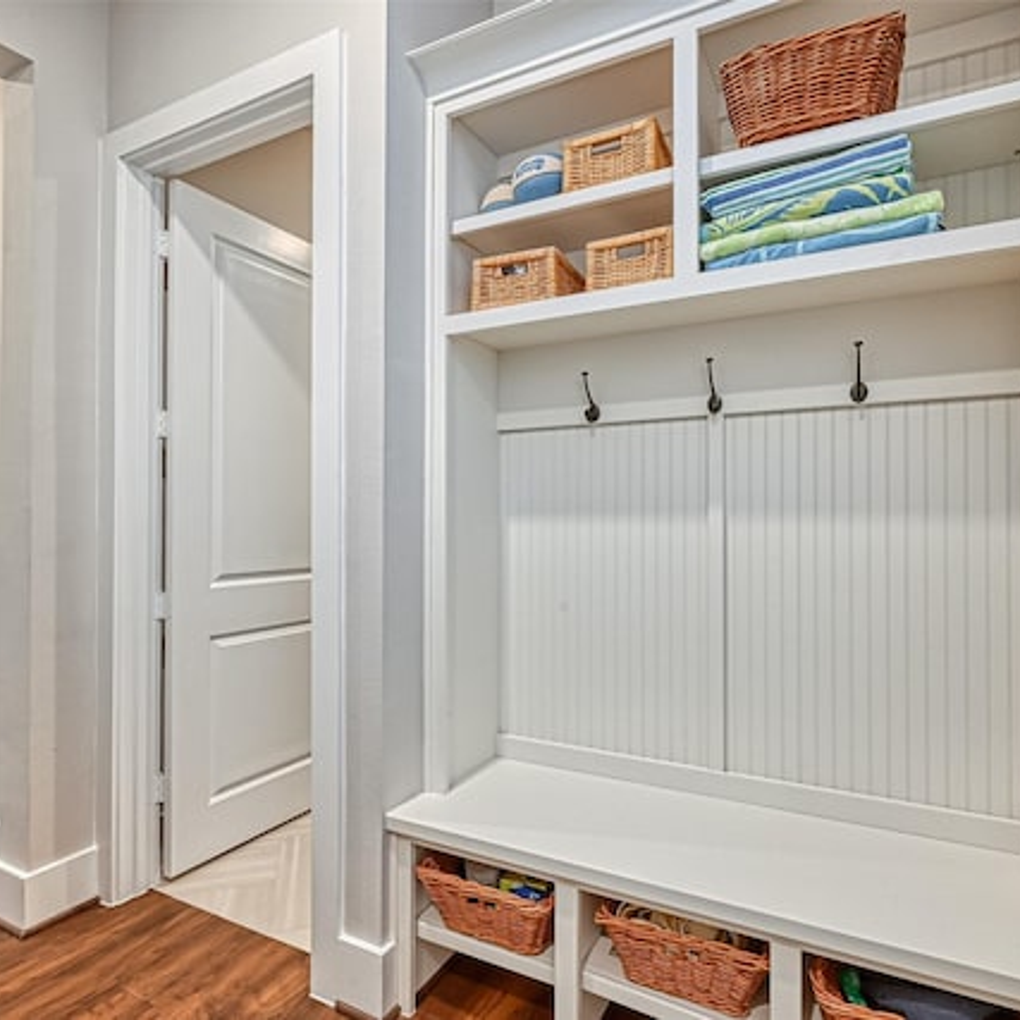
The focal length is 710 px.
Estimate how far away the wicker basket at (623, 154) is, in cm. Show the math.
Edges: (562, 167), (668, 139)
Actual size ~ 24.1 cm
Apparent size = sqrt((668 - 562)**2 + (167 - 139)**2) = 110 px
Depth = focal length * actual size / apparent size = 710 * 24.1 / 110 = 155.6 cm
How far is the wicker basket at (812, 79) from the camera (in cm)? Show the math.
Edges: (722, 97), (906, 49)
Actual size ~ 36.0 cm
Apparent size = sqrt((906 - 722)**2 + (97 - 49)**2) = 190 px
Depth = focal length * actual size / apparent size = 710 * 36.0 / 190 = 134.5 cm
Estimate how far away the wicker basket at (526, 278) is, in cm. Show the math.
Edges: (469, 298), (585, 280)
Actual size ~ 27.8 cm
Apparent size = sqrt((585 - 469)**2 + (298 - 280)**2) = 117 px
Depth = focal length * actual size / apparent size = 710 * 27.8 / 117 = 168.7 cm
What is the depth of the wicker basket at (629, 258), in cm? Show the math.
Edges: (585, 266), (672, 251)
Actual size ~ 19.0 cm
Apparent size = sqrt((672 - 585)**2 + (266 - 251)**2) = 88 px
Depth = focal length * actual size / apparent size = 710 * 19.0 / 88 = 153.3 cm
